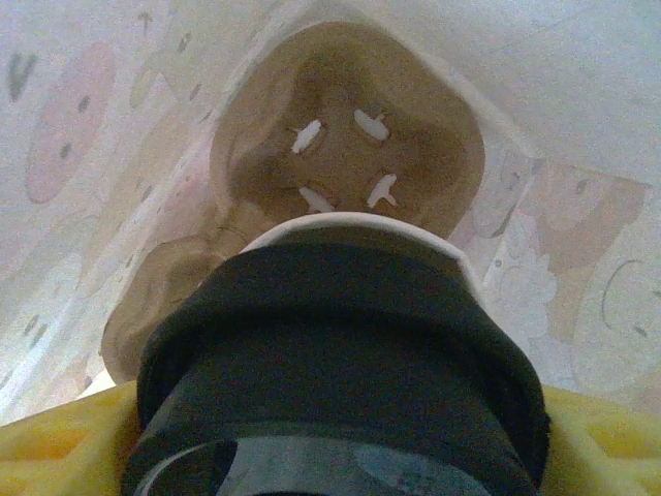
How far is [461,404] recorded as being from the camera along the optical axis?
6.1 cm

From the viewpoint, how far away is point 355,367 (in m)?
0.063

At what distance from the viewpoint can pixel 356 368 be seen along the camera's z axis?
0.207ft

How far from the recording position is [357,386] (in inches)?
2.37

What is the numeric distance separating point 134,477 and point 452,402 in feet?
0.163

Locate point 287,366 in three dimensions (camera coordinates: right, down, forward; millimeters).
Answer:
(-6, 19, 64)

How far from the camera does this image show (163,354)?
0.243ft

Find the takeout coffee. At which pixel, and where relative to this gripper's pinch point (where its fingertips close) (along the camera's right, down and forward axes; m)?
[341,351], offset (0.001, -0.019, -0.027)

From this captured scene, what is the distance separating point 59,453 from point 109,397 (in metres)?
0.017

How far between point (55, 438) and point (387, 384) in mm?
56

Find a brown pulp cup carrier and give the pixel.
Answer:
(346, 134)

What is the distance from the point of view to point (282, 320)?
7.2 cm

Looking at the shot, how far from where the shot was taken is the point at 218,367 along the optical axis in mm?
68

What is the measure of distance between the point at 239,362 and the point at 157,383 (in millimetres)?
21

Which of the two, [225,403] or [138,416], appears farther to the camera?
[138,416]

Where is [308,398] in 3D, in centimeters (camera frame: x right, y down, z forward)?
(-0.3, 2.2, 5.9)

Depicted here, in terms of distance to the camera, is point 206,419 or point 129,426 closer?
point 206,419

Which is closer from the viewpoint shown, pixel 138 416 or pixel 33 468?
pixel 33 468

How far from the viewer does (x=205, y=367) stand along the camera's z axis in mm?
69
